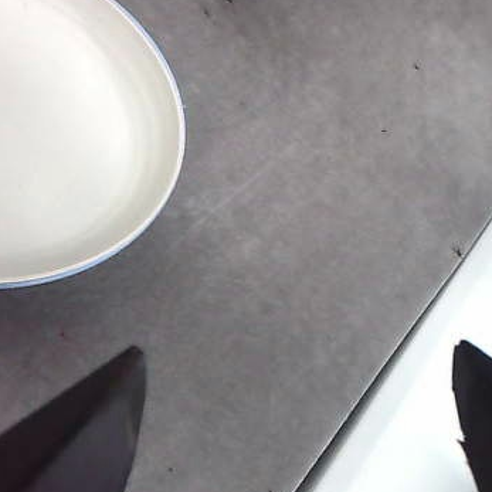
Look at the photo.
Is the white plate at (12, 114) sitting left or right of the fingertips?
Confirmed: left.
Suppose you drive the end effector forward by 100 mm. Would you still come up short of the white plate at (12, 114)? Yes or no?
yes
